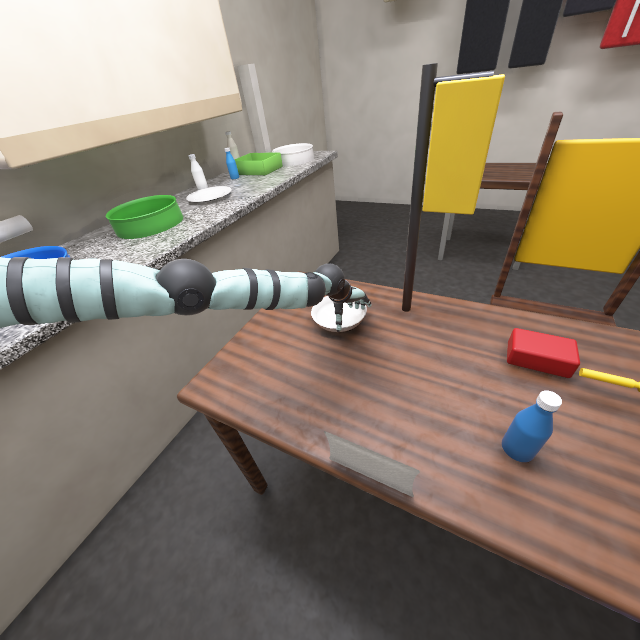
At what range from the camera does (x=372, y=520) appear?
116.3 cm

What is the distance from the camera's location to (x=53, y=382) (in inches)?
39.31

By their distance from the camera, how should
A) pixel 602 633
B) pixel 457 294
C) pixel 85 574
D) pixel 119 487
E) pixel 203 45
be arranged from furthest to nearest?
pixel 457 294, pixel 203 45, pixel 119 487, pixel 85 574, pixel 602 633

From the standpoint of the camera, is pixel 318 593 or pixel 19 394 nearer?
pixel 19 394

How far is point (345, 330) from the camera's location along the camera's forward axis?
3.003ft

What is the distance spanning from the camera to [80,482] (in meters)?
1.15

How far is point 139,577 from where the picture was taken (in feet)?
3.63

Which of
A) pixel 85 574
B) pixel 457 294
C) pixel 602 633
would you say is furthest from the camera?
pixel 457 294

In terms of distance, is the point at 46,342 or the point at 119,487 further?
the point at 119,487

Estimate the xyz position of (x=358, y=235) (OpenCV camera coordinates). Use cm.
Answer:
(40.3, -88.4, 309.6)

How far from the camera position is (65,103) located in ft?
3.62

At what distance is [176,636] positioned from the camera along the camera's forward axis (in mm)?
977

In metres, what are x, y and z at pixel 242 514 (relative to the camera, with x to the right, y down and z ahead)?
(-0.322, 0.808, 1.229)

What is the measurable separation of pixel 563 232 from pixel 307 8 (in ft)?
10.54

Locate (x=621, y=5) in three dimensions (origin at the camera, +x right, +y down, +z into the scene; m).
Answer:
(1.969, -2.053, 1.932)

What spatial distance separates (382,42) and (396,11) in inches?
8.77

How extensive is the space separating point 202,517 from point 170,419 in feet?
1.58

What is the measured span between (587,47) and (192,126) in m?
3.02

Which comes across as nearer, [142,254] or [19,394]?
[19,394]

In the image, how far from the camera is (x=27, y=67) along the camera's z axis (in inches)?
39.32

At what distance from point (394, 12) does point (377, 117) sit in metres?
0.78

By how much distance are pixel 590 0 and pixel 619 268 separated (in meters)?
2.23

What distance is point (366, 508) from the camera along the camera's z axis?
3.924 ft
